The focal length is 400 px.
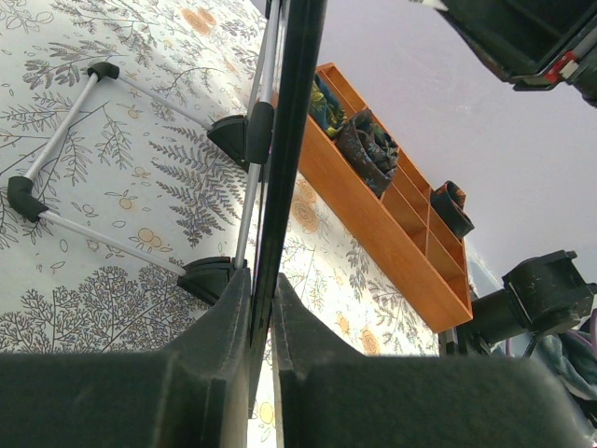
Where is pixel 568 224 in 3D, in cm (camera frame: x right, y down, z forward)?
(51.4, 0.1, 79.7)

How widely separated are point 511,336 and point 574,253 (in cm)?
13.2

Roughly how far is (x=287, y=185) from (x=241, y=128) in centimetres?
28.1

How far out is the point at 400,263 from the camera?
0.48 meters

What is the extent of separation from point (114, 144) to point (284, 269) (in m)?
0.17

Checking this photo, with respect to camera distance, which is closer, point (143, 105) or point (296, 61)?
point (296, 61)

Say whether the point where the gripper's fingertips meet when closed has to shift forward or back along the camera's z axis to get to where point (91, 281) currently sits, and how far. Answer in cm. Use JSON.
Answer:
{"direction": "forward", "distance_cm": 5.9}

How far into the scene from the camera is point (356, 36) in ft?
2.39

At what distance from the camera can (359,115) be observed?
1.647 feet

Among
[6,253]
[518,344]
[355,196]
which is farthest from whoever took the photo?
[518,344]

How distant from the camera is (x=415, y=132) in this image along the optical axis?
30.71 inches

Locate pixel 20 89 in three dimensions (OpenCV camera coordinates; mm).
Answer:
(-175, -85, 238)

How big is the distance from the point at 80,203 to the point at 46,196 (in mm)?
19

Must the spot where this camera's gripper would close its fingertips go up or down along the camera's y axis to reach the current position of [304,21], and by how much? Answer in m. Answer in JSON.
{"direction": "up", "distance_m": 0.056}

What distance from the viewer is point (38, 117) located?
0.24 metres

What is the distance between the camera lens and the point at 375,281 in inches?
18.16

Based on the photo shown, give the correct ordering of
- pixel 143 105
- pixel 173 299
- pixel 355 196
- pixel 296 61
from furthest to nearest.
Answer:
1. pixel 355 196
2. pixel 143 105
3. pixel 173 299
4. pixel 296 61

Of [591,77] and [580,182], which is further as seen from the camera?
[580,182]

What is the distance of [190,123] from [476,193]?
0.63 m

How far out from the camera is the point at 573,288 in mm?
499

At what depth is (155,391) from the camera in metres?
0.03

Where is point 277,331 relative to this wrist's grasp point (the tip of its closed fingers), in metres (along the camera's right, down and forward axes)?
(0.008, 0.004, -0.059)

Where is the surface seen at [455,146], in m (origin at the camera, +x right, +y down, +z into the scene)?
(0.294, -0.146, 0.776)

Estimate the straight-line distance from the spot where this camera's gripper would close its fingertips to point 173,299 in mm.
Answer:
117

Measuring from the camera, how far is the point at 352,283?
42.1 cm

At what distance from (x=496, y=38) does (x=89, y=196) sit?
287 mm
